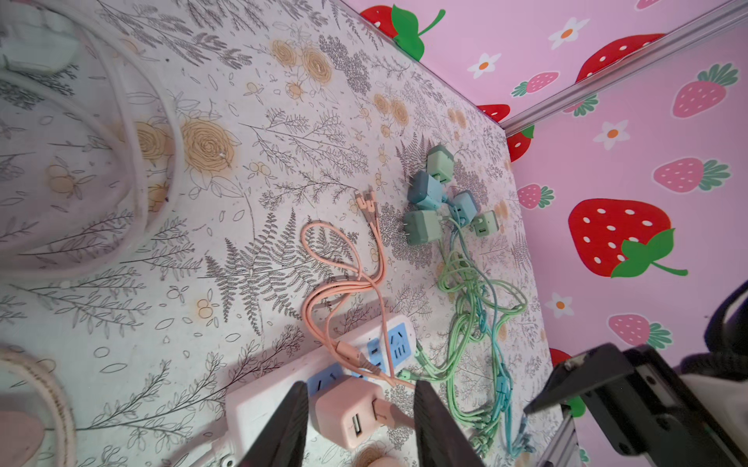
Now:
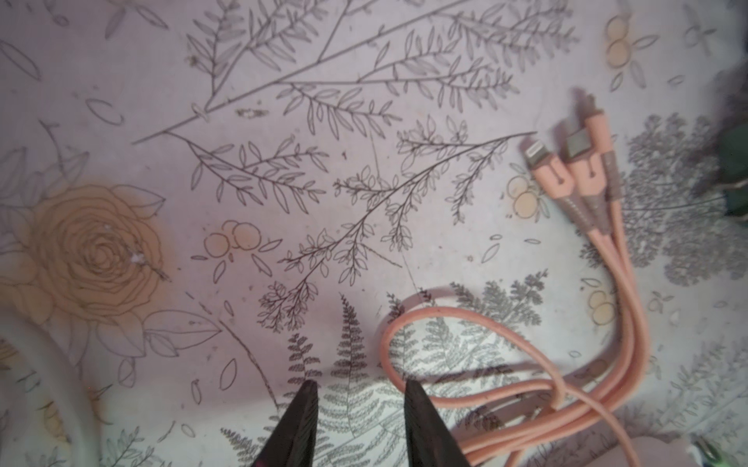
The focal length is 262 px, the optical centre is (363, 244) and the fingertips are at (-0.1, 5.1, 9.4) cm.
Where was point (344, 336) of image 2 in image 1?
[289, 222]
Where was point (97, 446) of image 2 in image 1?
[155, 218]
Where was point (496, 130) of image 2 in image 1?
[347, 183]
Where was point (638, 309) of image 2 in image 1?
[385, 261]
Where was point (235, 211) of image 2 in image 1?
[264, 160]
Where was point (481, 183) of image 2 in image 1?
[342, 195]
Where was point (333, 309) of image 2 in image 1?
[287, 210]
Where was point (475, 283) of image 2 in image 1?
[336, 226]
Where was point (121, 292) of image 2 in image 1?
[209, 162]
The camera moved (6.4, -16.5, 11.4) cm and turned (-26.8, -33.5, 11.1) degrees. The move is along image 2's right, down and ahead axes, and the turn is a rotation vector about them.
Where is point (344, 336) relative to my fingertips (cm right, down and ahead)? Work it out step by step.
Match in image 1: (289, 222)
Lens distortion: small
Corrected for the turn = (289, 222) rotated by (26.8, 33.5, -11.1) degrees = (432, 81)
Parallax in y = 81 - 336 = -255 px
Pixels from centre = 81 - 244 = -163 px
Depth = (focal length × move down - pixels from centre × move ahead) / parallax = (262 × (-16.5) - (-163) × 11.4) / (-255) = (-4323 - (-1858.2)) / (-255) = -2464.8 / (-255) = 9.7 cm
Right of the camera ≈ -0.7 cm
Down from the camera ≈ 3.2 cm
Offset = (right, down, depth) - fingertips = (-0.7, 3.2, 9.7) - (-0.1, 5.1, 9.4) = (-0.6, -1.9, 0.3) cm
Between the fingers? maybe
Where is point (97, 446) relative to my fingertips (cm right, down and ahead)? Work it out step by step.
Match in image 1: (155, 218)
Lens distortion: small
Corrected for the turn = (155, 218) rotated by (26.8, 33.5, -11.1) degrees = (318, 124)
Parallax in y = 124 - 446 = -322 px
Pixels from centre = 124 - 244 = -120 px
Depth = (focal length × move down - pixels from centre × move ahead) / parallax = (262 × (-16.5) - (-120) × 11.4) / (-322) = (-4323 - (-1368)) / (-322) = -2955 / (-322) = 9.2 cm
Right of the camera ≈ -9.3 cm
Down from the camera ≈ 6.6 cm
Offset = (right, down, depth) - fingertips = (-9.3, 6.6, 9.2) - (-0.1, 5.1, 9.4) = (-9.2, 1.5, -0.2) cm
Between the fingers? no
